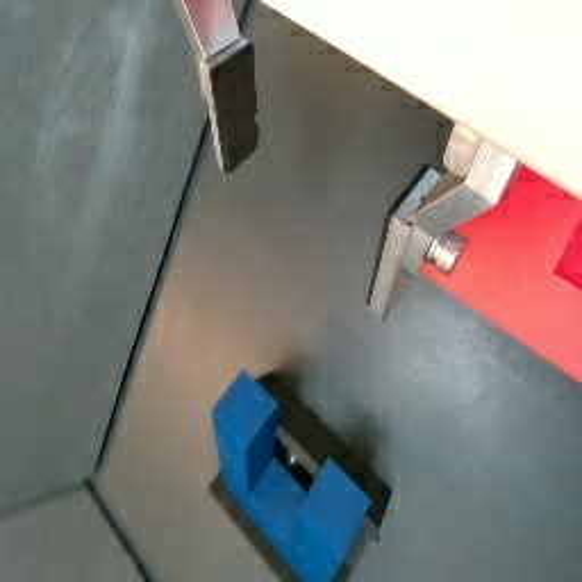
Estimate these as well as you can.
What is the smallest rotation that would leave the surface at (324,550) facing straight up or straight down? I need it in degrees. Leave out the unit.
38
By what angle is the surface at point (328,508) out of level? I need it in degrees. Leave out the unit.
50
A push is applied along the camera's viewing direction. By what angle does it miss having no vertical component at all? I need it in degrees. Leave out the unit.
65
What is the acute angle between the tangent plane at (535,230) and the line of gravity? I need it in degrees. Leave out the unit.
90
